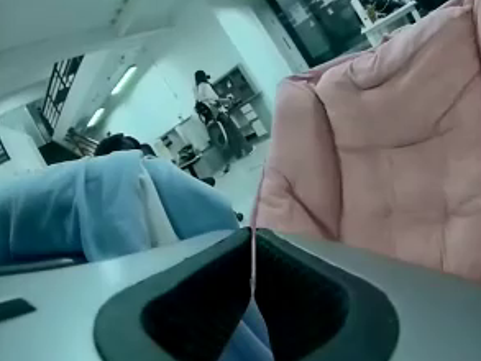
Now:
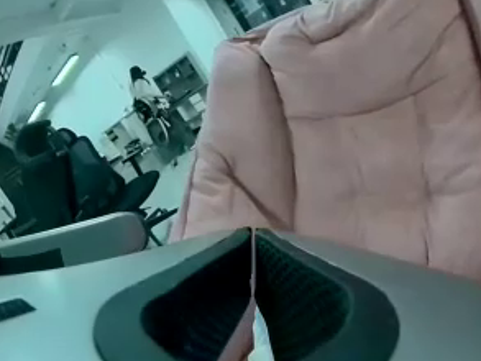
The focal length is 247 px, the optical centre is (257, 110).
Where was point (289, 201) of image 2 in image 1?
[337, 214]
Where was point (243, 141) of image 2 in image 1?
[301, 165]
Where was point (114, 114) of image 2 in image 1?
[168, 121]
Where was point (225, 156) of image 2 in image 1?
[287, 177]
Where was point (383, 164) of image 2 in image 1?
[412, 190]
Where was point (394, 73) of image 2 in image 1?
[424, 118]
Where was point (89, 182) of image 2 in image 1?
hidden
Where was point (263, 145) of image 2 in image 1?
[318, 168]
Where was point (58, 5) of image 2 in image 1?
[118, 22]
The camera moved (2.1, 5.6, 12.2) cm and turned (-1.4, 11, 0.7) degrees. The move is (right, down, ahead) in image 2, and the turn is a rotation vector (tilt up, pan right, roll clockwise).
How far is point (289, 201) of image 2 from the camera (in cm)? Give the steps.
Match in image 1: (337, 214)
Lens distortion: too large to triangulate
Estimated depth ≈ 43.8 cm
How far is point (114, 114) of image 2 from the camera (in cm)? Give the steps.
Match in image 1: (168, 121)
Lens distortion: too large to triangulate
Estimated depth ≈ 420.9 cm
